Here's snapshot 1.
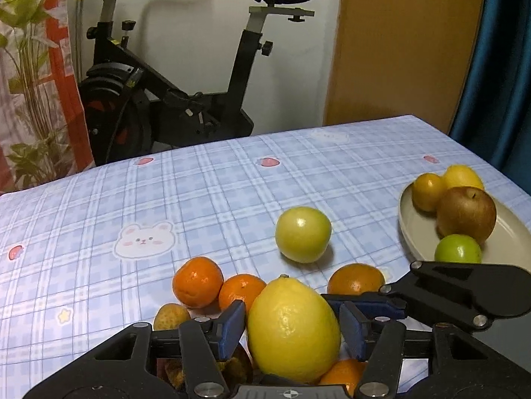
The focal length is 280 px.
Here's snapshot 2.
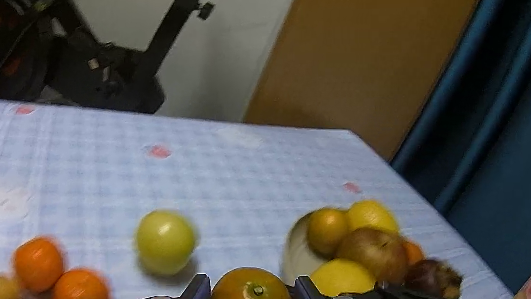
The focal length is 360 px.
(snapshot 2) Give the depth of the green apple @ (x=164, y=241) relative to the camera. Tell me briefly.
The green apple @ (x=164, y=241) sits about 8.9 in away.
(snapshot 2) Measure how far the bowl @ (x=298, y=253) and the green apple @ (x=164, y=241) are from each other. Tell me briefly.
Close to 4.8 in.
